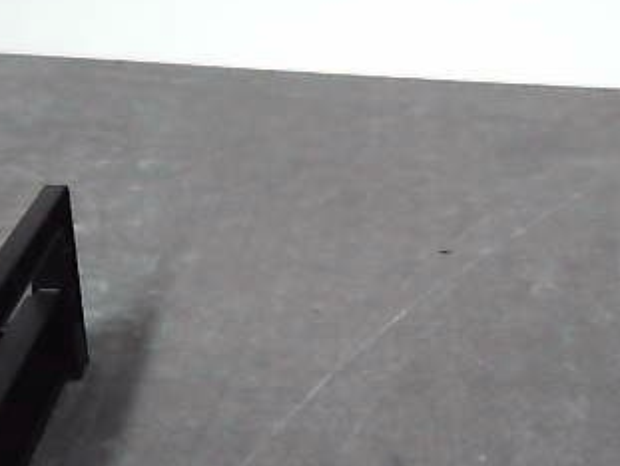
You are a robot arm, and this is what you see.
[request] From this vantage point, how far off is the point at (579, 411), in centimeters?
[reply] approx. 34.5 cm
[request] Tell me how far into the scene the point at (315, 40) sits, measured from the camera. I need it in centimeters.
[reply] approx. 70.8 cm
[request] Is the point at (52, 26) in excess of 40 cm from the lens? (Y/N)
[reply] Y
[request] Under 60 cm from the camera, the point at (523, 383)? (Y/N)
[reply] Y
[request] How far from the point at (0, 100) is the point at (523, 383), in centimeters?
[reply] approx. 42.4 cm
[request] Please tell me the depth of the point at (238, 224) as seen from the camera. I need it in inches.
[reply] approx. 18.9 in
